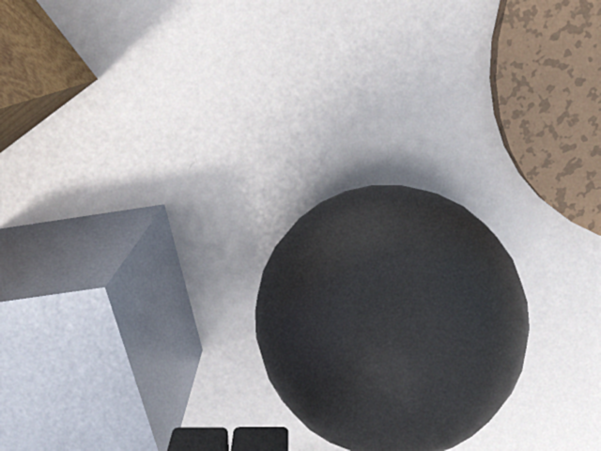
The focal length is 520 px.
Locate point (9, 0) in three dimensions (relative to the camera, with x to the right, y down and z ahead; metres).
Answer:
(-0.052, -0.040, 0.094)

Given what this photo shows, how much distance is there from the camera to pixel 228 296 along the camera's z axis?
0.128 metres

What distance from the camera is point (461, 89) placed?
111 millimetres

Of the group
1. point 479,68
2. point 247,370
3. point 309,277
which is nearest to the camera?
point 309,277

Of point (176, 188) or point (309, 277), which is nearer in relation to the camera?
point (309, 277)

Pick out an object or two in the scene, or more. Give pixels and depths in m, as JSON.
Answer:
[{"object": "block", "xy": [94, 334], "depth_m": 0.085}, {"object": "ball", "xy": [392, 320], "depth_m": 0.076}]

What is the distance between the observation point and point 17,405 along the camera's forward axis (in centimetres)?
9.1

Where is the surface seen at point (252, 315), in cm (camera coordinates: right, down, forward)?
(-1.2, 2.2, 13.0)

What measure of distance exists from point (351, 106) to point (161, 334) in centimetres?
6.1

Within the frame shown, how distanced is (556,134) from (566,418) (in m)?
0.081

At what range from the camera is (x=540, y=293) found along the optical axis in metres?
0.129

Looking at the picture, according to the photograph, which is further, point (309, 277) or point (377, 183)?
point (377, 183)

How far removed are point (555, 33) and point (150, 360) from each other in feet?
0.328

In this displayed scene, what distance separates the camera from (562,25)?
102 mm

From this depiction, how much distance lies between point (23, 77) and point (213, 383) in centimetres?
8.7

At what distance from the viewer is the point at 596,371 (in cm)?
13.7

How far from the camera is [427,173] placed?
4.61 inches

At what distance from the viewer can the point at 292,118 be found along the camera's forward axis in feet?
0.369
